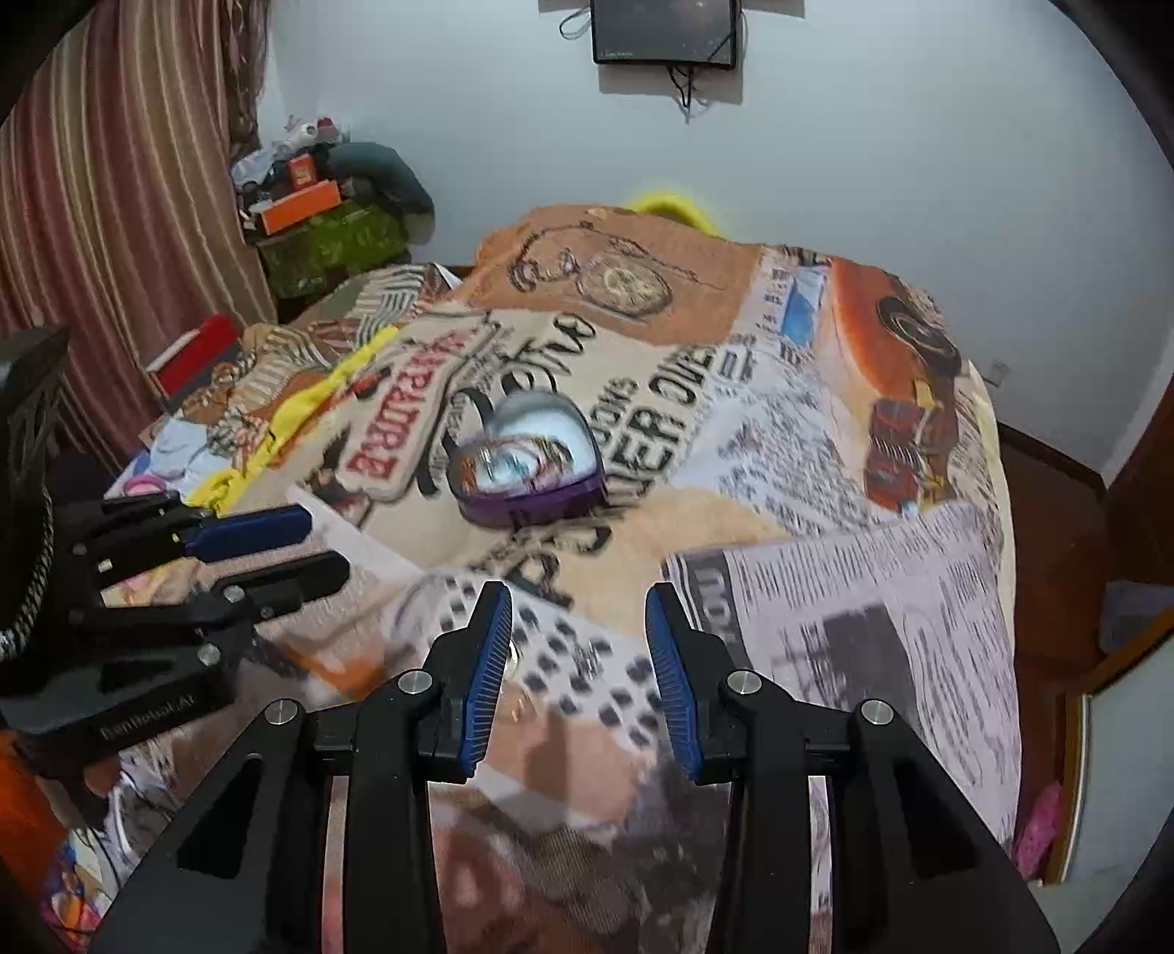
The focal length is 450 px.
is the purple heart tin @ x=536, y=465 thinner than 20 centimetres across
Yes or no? Yes
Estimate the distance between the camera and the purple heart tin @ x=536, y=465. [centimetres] 29.0 centimetres
